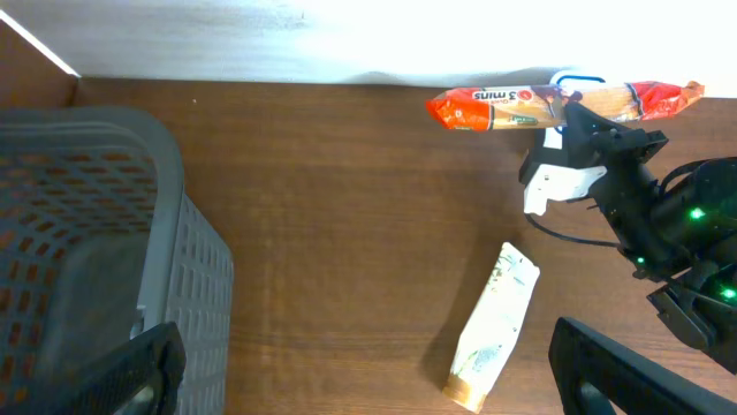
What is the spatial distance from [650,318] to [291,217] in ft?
1.735

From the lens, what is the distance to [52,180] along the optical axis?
36.9 cm

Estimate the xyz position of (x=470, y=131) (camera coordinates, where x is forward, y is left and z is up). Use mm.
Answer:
(607, -162, 126)

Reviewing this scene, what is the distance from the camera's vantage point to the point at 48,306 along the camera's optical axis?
485mm

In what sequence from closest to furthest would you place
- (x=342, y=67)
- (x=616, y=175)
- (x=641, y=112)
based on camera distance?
(x=616, y=175) < (x=641, y=112) < (x=342, y=67)

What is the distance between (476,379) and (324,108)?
46.0cm

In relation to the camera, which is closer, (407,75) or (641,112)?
(641,112)

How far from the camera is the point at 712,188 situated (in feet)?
0.917

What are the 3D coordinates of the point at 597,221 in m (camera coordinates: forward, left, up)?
(0.559, -0.341, -0.019)

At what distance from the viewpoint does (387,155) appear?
0.595 meters

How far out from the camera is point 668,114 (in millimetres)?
510

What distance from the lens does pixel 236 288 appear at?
52.9cm

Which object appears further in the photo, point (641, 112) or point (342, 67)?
point (342, 67)

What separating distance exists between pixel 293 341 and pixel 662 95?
59.2 cm

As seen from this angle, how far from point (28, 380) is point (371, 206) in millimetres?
486

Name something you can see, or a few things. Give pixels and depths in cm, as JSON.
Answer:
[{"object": "grey basket", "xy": [93, 232], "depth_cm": 51.1}]

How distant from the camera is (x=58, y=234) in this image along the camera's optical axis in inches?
18.69

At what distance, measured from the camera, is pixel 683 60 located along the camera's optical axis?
551mm
